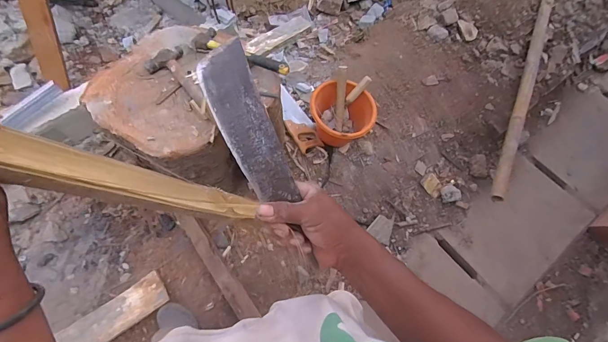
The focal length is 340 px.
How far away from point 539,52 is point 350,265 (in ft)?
5.11

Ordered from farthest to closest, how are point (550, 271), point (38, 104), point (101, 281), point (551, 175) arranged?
point (551, 175), point (550, 271), point (101, 281), point (38, 104)

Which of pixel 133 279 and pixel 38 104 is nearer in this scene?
pixel 38 104

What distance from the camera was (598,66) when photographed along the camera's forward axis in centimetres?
160.7

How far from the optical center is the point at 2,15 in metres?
1.32

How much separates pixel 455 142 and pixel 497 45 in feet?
1.60

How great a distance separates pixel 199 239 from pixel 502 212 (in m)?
1.22

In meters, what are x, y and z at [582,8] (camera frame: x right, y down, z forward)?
(1.250, -0.730, 1.526)

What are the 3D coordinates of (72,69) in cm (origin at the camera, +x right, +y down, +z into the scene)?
(-93.1, -40.8, 136.6)

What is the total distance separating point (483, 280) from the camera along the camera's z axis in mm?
1297

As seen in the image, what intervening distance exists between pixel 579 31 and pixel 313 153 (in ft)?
4.45

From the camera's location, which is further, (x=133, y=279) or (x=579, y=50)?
(x=579, y=50)

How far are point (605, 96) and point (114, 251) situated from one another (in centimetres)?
223.7

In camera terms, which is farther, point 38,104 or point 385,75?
point 385,75

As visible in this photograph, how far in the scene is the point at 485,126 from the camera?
57.57 inches

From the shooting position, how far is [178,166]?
83.5cm

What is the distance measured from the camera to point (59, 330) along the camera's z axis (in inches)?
43.72

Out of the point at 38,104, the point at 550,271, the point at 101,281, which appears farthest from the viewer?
the point at 550,271

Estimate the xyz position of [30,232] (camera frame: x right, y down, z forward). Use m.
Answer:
(-0.953, 0.215, 1.186)

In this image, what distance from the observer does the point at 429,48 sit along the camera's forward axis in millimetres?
1489

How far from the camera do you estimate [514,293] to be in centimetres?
129.9

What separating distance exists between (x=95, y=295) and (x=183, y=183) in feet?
3.29

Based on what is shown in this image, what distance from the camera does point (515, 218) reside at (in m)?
1.41
